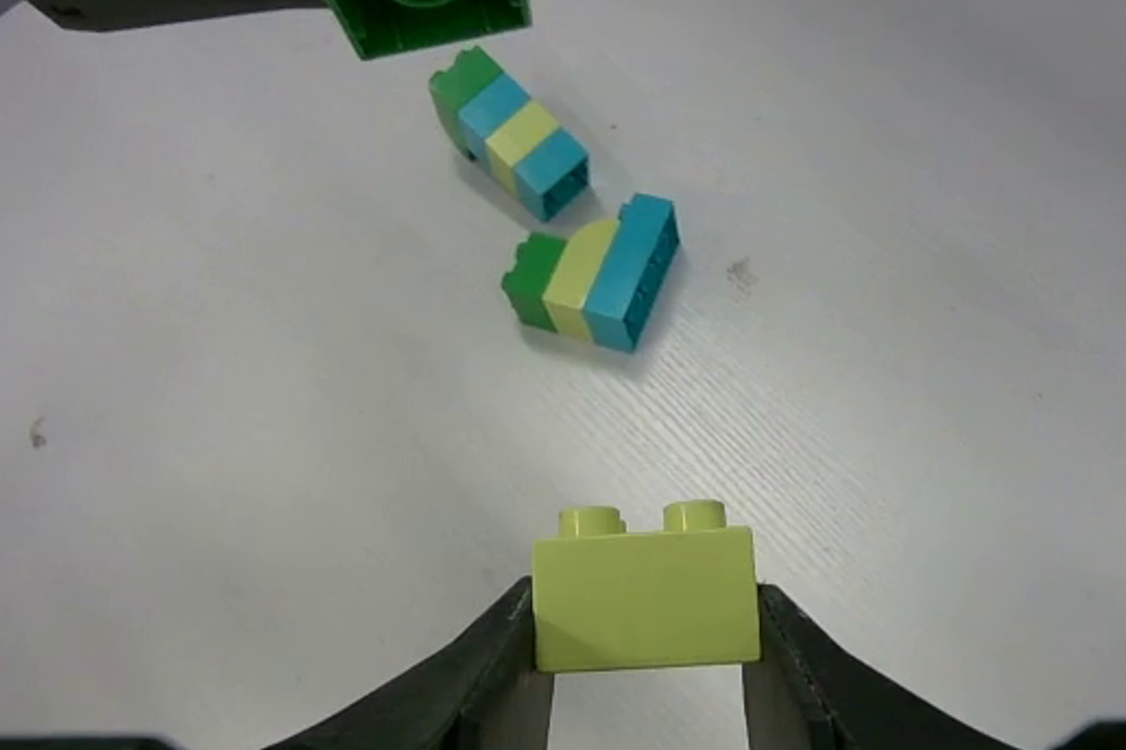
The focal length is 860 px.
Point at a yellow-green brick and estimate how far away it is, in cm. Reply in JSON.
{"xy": [623, 600], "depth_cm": 12.3}
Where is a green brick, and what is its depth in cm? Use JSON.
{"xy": [535, 258], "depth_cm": 37.8}
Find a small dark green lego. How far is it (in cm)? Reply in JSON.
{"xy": [396, 3], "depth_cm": 13.8}
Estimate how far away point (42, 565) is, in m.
0.40
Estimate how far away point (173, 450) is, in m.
0.41
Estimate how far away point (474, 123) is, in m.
0.40
